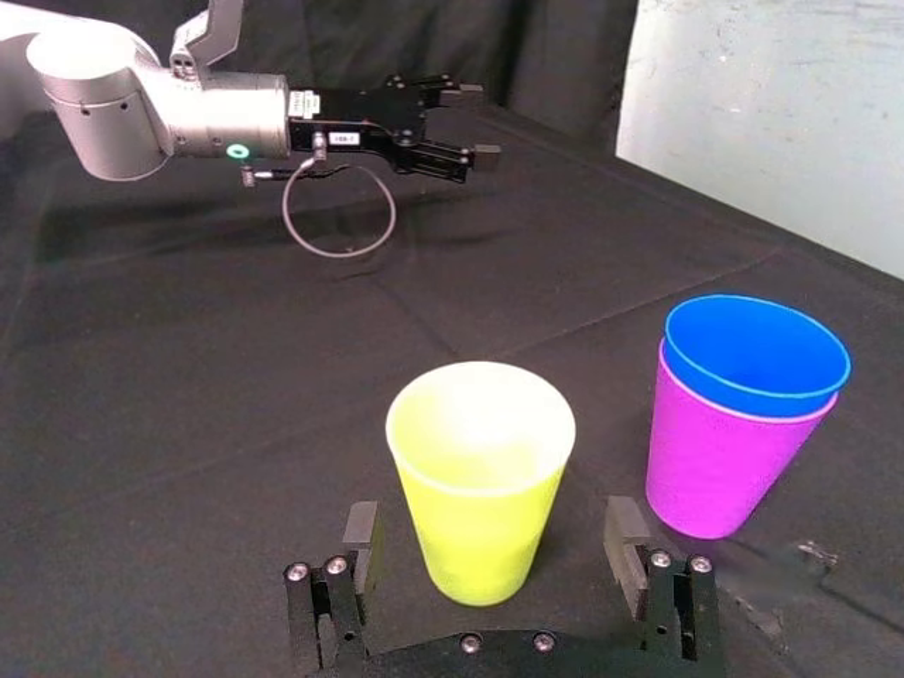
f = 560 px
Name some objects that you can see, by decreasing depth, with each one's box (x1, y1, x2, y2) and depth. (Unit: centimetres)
- blue cup: [664, 295, 852, 417], 24.0 cm
- yellow cup: [386, 362, 575, 606], 22.5 cm
- pink cup: [646, 345, 838, 540], 21.1 cm

